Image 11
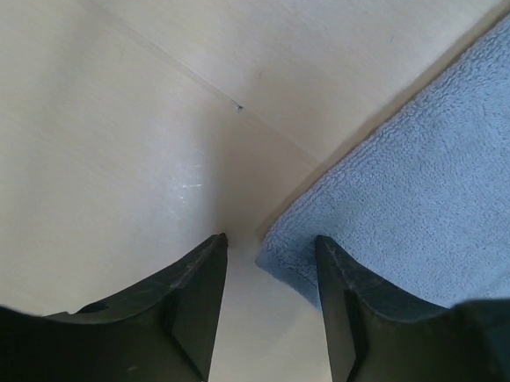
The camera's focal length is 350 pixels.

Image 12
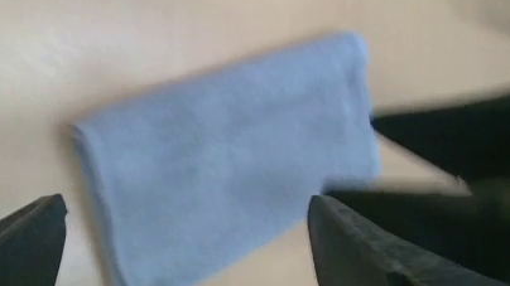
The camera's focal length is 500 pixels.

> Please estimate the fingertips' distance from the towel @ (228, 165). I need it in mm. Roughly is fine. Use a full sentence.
The separation between the fingertips and the towel @ (228, 165) measures 196 millimeters.
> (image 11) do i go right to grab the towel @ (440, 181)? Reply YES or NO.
YES.
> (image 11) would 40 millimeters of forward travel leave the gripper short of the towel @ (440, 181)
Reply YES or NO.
NO.
